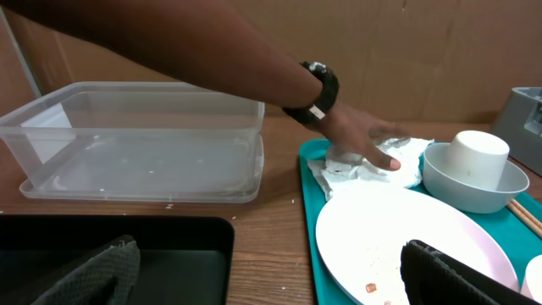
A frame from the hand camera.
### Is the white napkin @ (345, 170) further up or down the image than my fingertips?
Up

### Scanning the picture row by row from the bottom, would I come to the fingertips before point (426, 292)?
No

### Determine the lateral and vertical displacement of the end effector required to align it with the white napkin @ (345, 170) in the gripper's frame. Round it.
Right by 10 cm, down by 11 cm

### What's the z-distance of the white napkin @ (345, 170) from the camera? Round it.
37 cm

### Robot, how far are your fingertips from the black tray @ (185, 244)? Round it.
23 cm

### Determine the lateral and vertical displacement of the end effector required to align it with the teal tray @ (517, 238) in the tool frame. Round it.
Right by 29 cm, down by 16 cm

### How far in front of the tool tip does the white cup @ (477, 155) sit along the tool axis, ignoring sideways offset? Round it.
22 cm

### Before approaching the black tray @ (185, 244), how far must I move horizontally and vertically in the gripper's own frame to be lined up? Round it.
Left by 9 cm, down by 14 cm

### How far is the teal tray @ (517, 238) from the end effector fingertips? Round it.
37 cm

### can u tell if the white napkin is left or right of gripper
Right

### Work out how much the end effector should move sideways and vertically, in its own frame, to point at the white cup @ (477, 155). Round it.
Right by 25 cm, down by 7 cm

